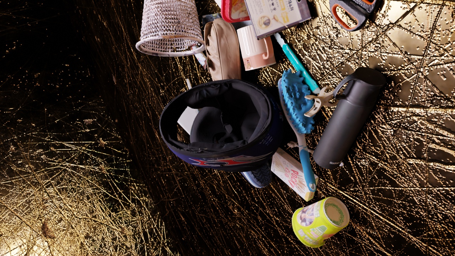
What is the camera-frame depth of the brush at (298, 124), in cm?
81.4
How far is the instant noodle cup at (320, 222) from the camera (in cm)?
85.1
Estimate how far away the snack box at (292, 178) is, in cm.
94.5
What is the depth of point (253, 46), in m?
0.78
